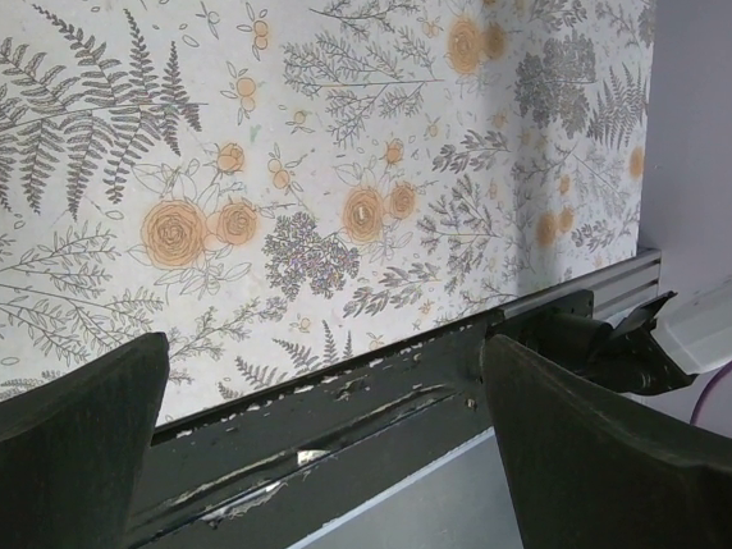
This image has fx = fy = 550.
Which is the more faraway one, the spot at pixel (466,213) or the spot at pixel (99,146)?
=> The spot at pixel (466,213) is further away.
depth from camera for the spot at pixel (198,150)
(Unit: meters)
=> About 0.314 metres.
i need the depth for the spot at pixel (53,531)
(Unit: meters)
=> The camera is 0.087 metres from the spot at pixel (53,531).
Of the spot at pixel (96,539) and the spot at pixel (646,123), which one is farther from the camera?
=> I think the spot at pixel (646,123).
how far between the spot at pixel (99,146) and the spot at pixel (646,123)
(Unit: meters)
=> Around 0.670 metres, point to point.
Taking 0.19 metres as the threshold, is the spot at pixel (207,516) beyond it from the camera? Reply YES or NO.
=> YES.
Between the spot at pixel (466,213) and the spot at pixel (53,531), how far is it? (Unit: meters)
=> Roughly 0.439 metres in a straight line.
